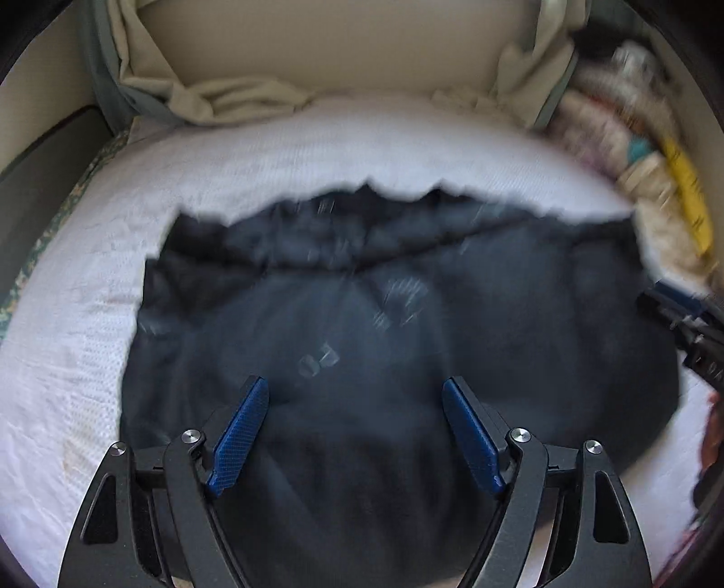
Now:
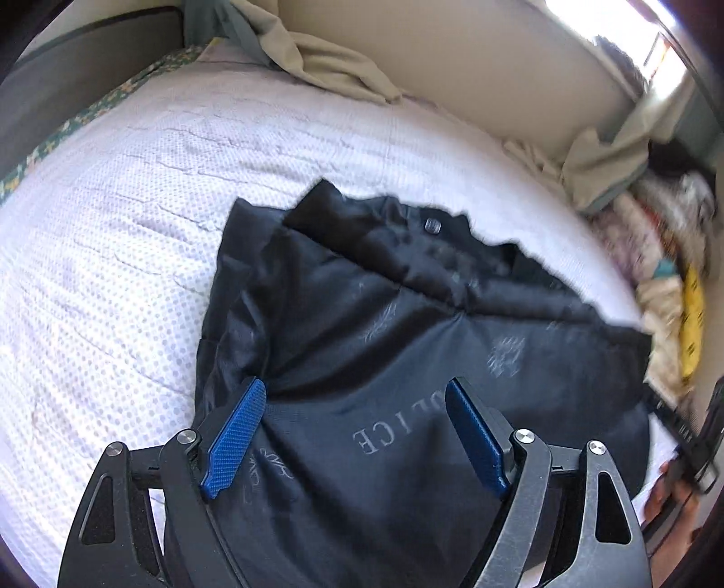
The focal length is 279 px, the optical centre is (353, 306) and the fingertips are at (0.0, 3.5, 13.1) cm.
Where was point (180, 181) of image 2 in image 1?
[130, 258]
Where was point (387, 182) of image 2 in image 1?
[295, 185]
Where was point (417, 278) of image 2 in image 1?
[283, 260]
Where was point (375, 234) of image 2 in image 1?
[231, 241]
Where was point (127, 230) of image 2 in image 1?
[101, 310]
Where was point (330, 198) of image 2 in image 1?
[186, 226]
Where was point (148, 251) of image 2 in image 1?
[117, 320]
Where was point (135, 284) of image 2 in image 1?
[112, 347]
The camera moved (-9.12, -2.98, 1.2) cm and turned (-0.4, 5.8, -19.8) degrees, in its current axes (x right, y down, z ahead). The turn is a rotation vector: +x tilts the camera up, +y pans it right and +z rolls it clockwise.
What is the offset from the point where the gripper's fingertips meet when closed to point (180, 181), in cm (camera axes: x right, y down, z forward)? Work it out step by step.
Same point in image 1: (130, 258)
Lens distortion: too large to triangulate
Estimated depth: about 21.8 cm
Right of the camera: about -17.4 cm
Down from the camera: about -12.5 cm
Offset = (right, down, depth) - fingertips = (-17.4, -12.5, 21.8) - (0.0, 3.5, 13.1) = (-17.4, -16.0, 8.7) cm
If I closed now, would that point be between the fingertips? no
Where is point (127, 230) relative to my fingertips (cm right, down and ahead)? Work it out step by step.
Same point in image 1: (101, 310)
Lens distortion: too large to triangulate
Estimated depth: about 16.9 cm
Right of the camera: about -18.9 cm
Down from the camera: about -6.4 cm
Offset = (right, down, depth) - fingertips = (-18.9, -6.4, 16.9) - (0.0, 3.5, 13.1) = (-18.9, -9.9, 3.8) cm
If I closed now, would that point be between the fingertips? no
